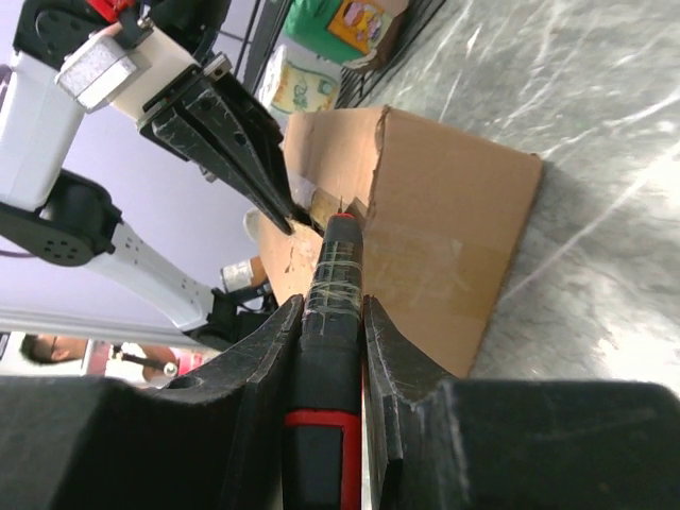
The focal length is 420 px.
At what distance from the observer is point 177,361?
5.161ft

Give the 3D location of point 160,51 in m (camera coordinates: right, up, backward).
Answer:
(-0.117, 0.126, -0.259)

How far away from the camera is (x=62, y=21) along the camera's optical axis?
0.961ft

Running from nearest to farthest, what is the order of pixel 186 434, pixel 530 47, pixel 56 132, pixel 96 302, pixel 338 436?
pixel 186 434 < pixel 338 436 < pixel 530 47 < pixel 56 132 < pixel 96 302

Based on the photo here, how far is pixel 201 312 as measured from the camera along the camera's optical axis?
2.058 ft

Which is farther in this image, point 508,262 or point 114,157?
point 114,157

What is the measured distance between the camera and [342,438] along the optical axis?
0.102m

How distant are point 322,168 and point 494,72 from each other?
149 millimetres

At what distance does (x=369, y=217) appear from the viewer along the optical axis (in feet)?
0.701

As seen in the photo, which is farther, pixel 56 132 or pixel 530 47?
pixel 56 132

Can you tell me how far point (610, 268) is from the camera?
0.200m

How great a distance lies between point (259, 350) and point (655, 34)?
0.781 feet

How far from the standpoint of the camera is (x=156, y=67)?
0.871 feet

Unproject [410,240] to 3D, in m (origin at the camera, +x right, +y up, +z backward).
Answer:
(0.033, 0.007, -0.224)

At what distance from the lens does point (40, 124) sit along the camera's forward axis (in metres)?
0.366

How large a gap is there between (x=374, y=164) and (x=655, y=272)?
136 millimetres

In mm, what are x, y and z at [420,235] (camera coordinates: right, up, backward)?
(39, 9, -224)

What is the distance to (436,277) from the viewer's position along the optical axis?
0.237 m

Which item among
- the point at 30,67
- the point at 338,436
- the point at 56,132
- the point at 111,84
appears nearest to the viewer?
the point at 338,436

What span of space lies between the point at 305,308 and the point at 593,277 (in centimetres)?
15.7

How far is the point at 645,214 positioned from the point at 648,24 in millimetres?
98

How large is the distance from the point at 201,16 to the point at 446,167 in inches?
9.08
